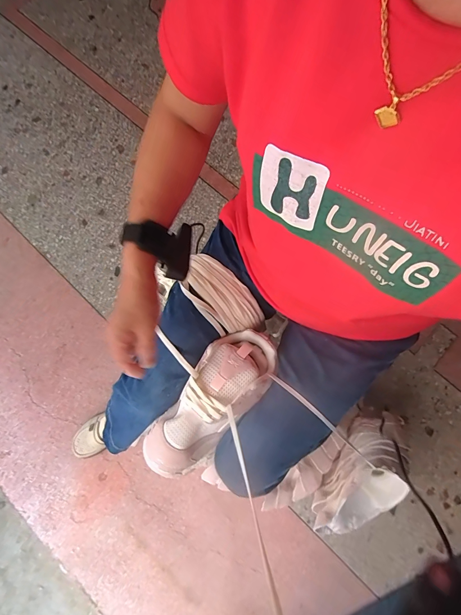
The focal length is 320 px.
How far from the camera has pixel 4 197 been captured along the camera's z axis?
1127mm

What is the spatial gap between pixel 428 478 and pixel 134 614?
823 millimetres

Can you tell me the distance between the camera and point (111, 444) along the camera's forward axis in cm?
70.2

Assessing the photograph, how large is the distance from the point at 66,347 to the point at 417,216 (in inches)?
38.66

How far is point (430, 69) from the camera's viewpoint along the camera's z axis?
155mm

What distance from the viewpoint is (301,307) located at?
1.312ft

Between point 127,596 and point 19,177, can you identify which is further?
point 19,177

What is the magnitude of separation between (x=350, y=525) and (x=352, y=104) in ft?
2.555

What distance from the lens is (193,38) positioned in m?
0.264

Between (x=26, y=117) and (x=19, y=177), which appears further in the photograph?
(x=26, y=117)

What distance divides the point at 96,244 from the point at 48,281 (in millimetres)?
193

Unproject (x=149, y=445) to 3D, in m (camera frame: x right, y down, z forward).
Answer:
(-0.120, 0.206, 0.475)

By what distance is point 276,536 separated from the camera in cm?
81.4

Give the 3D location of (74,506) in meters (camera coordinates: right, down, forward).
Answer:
(-0.423, 0.539, 0.863)

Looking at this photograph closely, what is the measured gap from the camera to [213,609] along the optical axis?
0.782 metres

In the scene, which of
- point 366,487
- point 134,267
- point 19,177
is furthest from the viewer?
point 19,177

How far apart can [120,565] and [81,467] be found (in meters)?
0.266

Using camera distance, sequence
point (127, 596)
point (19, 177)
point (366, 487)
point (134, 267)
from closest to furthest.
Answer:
point (134, 267)
point (366, 487)
point (127, 596)
point (19, 177)

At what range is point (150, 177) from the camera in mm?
365

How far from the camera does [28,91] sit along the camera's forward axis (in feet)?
4.306

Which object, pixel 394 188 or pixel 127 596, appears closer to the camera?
pixel 394 188

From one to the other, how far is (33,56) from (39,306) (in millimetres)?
1224

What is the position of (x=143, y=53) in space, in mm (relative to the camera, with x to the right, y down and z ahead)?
(-369, -1079, 1353)
